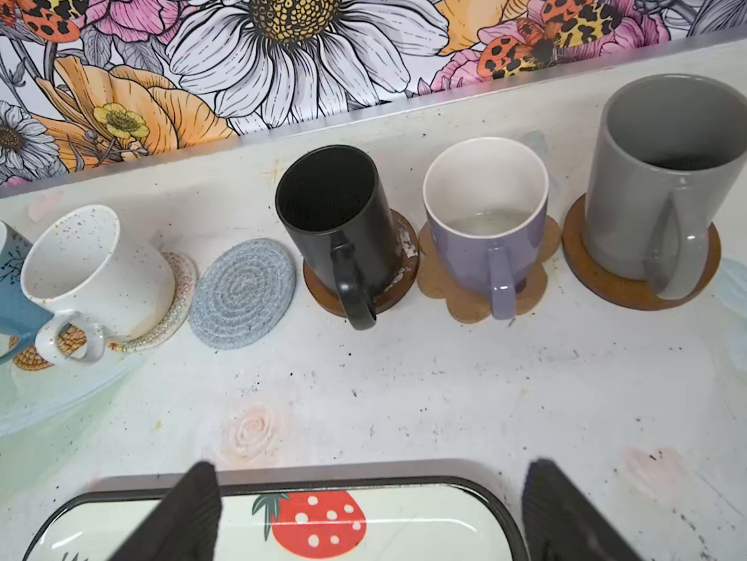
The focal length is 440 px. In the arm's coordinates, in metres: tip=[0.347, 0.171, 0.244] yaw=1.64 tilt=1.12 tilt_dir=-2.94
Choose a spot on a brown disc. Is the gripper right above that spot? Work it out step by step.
Brown disc: at (323, 298)
Going straight down, the gripper lands at: (461, 548)
Gap right in the image ≈ -0.100 m
Gap up in the image ≈ 0.174 m
Image right, in the arm's axes = (cos(yaw), sin(yaw)) = (cos(1.64), sin(1.64)) = (-0.069, 0.998)
Image up, in the arm's axes = (-sin(yaw), cos(yaw)) = (-0.998, -0.069)
Move = gap right × image right + gap up × image up = -0.100 × (-0.069, 0.998) + 0.174 × (-0.998, -0.069) = (-0.167, -0.112) m
Goal = tip + move = (0.347, 0.171) + (-0.167, -0.112) = (0.180, 0.059) m
Distance to move = √((-0.167)² + (-0.112)²) = 0.201 m
Lined up (within 0.02 m)? 0.201 ≥ 0.02, so no
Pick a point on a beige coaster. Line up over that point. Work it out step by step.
Beige coaster: at (181, 285)
Going straight down, the gripper lands at: (461, 548)
Gap right in the image ≈ -0.255 m
Gap up in the image ≈ 0.212 m
Image right, in the arm's axes = (cos(yaw), sin(yaw)) = (cos(1.64), sin(1.64)) = (-0.069, 0.998)
Image up, in the arm's axes = (-sin(yaw), cos(yaw)) = (-0.998, -0.069)
Move = gap right × image right + gap up × image up = -0.255 × (-0.069, 0.998) + 0.212 × (-0.998, -0.069) = (-0.194, -0.269) m
Goal = tip + move = (0.347, 0.171) + (-0.194, -0.269) = (0.153, -0.098) m
Distance to move = √((-0.194)² + (-0.269)²) = 0.332 m
Lined up before moving (within 0.02 m)? 0.332 ≥ 0.02, so no
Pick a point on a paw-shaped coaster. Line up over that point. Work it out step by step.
Paw-shaped coaster: at (456, 299)
Going straight down, the gripper lands at: (461, 548)
Gap right in the image ≈ 0.016 m
Gap up in the image ≈ 0.161 m
Image right, in the arm's axes = (cos(yaw), sin(yaw)) = (cos(1.64), sin(1.64)) = (-0.069, 0.998)
Image up, in the arm's axes = (-sin(yaw), cos(yaw)) = (-0.998, -0.069)
Move = gap right × image right + gap up × image up = 0.016 × (-0.069, 0.998) + 0.161 × (-0.998, -0.069) = (-0.162, 0.005) m
Goal = tip + move = (0.347, 0.171) + (-0.162, 0.005) = (0.185, 0.176) m
Distance to move = √((-0.162)² + 0.005²) = 0.162 m
Lined up before moving (within 0.02 m)? 0.162 ≥ 0.02, so no
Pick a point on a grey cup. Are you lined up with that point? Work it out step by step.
Grey cup: at (669, 182)
Going straight down, the gripper lands at: (461, 548)
Gap right in the image ≈ 0.146 m
Gap up in the image ≈ 0.153 m
Image right, in the arm's axes = (cos(yaw), sin(yaw)) = (cos(1.64), sin(1.64)) = (-0.069, 0.998)
Image up, in the arm's axes = (-sin(yaw), cos(yaw)) = (-0.998, -0.069)
Move = gap right × image right + gap up × image up = 0.146 × (-0.069, 0.998) + 0.153 × (-0.998, -0.069) = (-0.163, 0.135) m
Goal = tip + move = (0.347, 0.171) + (-0.163, 0.135) = (0.184, 0.306) m
Distance to move = √((-0.163)² + 0.135²) = 0.212 m
Lined up (within 0.02 m)? 0.212 ≥ 0.02, so no
